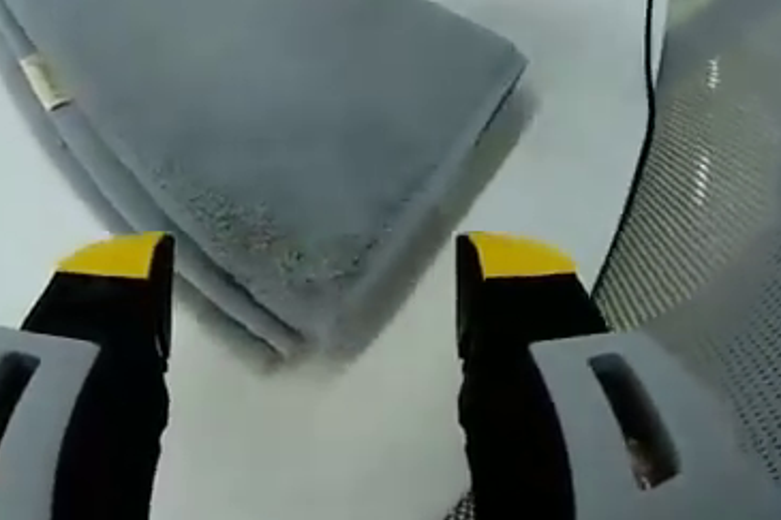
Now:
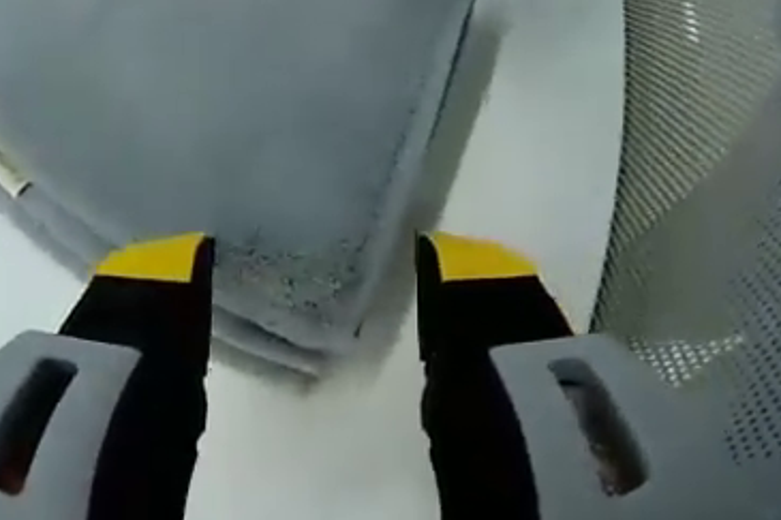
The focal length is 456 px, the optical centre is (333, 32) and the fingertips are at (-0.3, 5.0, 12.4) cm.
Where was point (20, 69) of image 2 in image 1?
[90, 1]
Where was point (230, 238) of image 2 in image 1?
[247, 203]
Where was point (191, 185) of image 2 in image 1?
[224, 149]
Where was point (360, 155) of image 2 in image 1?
[384, 170]
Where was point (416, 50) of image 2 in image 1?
[460, 98]
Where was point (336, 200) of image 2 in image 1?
[352, 201]
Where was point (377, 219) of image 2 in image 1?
[388, 228]
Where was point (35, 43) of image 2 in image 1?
out of view
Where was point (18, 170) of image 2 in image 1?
[59, 86]
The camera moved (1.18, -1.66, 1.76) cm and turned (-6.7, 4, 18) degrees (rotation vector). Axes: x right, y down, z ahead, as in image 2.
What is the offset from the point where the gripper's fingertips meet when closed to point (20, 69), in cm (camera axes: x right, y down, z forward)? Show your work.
Match in image 1: (90, 1)
Lens distortion: large, but it has little effect on this depth
Corrected for the turn = (90, 1) rotated by (6.7, -4, -18) degrees = (41, 31)
Shift in y = 31 − 69 = -38 px
Pixels from centre = 31 − 32 = -1 px
Depth = (focal length × move down − pixels from centre × move ahead) / shift = (456 × (-1.66) − (-1) × 1.76) / (-38) = (-756.96 − (-1.76)) / (-38) = -755.2 / (-38) = 19.9 cm
Right of the camera ≈ -16.6 cm
Down from the camera ≈ 1.9 cm
Offset = (right, down, depth) − fingertips = (-16.6, 1.9, 19.9) − (-0.3, 5.0, 12.4) = (-16.3, -3.1, 7.5) cm
Between the fingers? no
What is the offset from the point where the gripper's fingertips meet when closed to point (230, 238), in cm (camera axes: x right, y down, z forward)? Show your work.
Match in image 1: (247, 203)
Lens distortion: too large to triangulate
Depth by eye ≈ 13.3 cm
Right of the camera ≈ -3.3 cm
Down from the camera ≈ 6.6 cm
Offset = (right, down, depth) − fingertips = (-3.3, 6.6, 13.3) − (-0.3, 5.0, 12.4) = (-3.0, 1.6, 0.9) cm
Between the fingers? maybe
